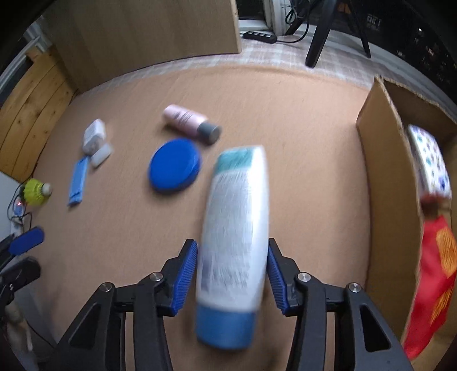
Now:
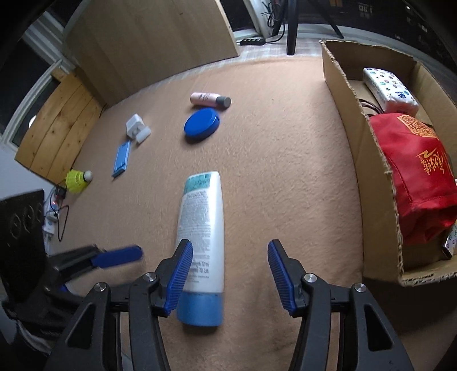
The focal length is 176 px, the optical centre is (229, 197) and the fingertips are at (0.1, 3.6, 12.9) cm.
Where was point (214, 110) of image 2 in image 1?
[195, 143]
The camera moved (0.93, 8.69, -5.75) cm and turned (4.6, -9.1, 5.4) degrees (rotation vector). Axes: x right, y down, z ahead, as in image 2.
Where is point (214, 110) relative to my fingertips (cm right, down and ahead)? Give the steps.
In image 1: (195, 143)
Lens distortion: too large to triangulate
Depth by eye: about 22.9 cm
Right of the camera: about -2.0 cm
Down from the camera: about -12.6 cm
Offset = (right, down, depth) - fingertips = (-2.0, -12.6, 22.9) - (0.1, 3.6, 12.9) = (-2.1, -16.2, 10.0) cm
Is that point where the fingertips would close? no
